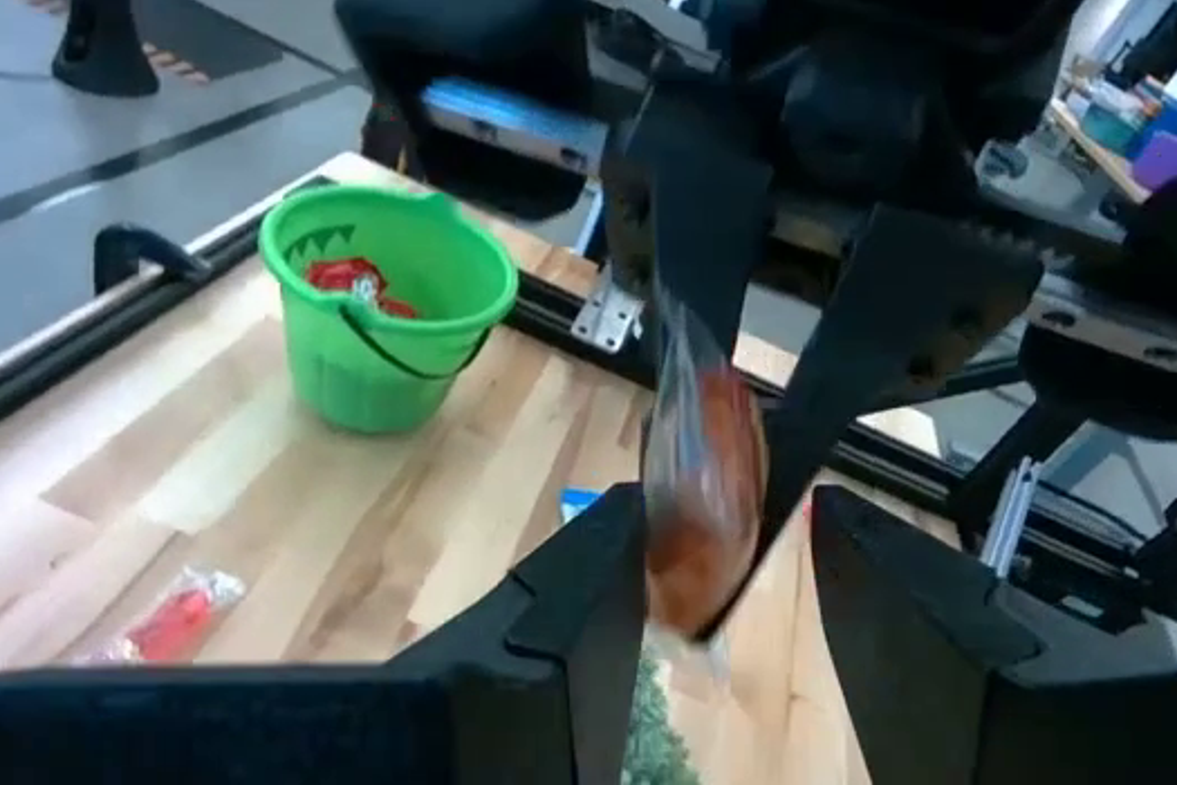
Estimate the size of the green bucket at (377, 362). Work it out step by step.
True size ≈ 15.6 cm
Edge pixels: (286, 327), (515, 271)
Apparent size = sqrt((515 - 286)^2 + (327 - 271)^2) = 236 px
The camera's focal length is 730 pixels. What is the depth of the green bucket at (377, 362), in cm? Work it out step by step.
Distance = focal length * true size / apparent size = 730 * 15.6 / 236 = 48.3 cm
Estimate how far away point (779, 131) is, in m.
0.13
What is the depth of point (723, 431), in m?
0.10
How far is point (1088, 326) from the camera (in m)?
0.14
